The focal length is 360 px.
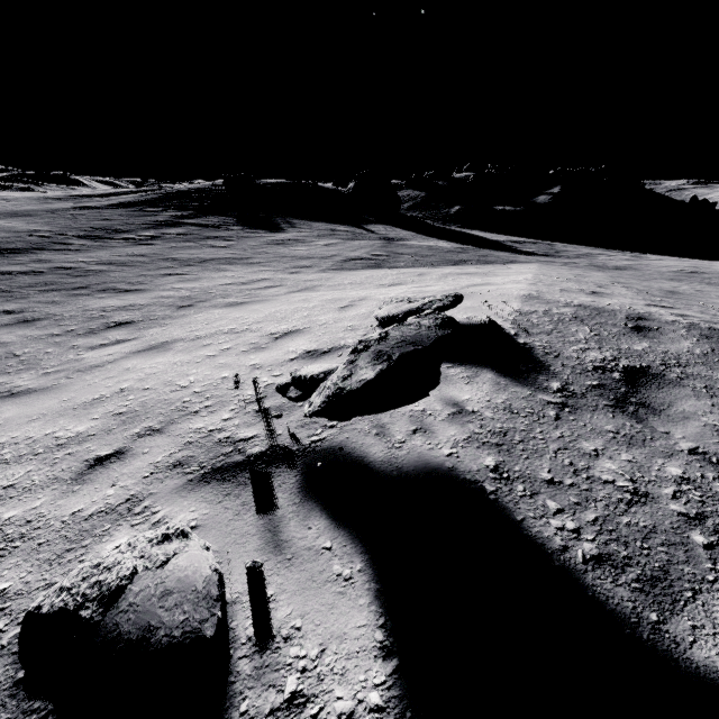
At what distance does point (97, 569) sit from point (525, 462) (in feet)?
8.51

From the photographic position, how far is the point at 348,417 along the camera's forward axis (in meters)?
2.35

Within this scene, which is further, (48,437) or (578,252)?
(578,252)

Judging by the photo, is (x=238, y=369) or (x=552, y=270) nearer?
(x=238, y=369)

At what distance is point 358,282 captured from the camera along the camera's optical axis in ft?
30.4

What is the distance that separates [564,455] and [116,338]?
714cm

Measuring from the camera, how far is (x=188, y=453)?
2.90 meters

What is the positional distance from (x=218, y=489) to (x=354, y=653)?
4.63 feet

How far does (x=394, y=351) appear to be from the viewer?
252 centimetres

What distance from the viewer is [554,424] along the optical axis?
279cm

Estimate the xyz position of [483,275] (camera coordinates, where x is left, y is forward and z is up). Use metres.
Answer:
(-3.06, 8.87, 2.06)

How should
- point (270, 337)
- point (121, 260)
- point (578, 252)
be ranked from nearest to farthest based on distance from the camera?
1. point (270, 337)
2. point (121, 260)
3. point (578, 252)

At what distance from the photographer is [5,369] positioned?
550cm

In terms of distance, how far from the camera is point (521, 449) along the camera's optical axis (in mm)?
2527

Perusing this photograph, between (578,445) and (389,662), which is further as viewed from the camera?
(578,445)

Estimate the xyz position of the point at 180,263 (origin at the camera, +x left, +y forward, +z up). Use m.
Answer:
(6.35, 12.73, 3.40)

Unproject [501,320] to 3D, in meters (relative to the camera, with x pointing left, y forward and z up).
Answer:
(-1.79, 4.54, 0.49)

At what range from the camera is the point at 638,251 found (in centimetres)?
5162

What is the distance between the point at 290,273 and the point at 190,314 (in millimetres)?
4266

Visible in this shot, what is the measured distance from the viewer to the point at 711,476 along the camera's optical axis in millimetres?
2367

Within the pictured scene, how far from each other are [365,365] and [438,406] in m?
0.91

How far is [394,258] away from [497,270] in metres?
4.32

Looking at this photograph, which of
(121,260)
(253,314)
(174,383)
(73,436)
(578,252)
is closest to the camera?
(73,436)
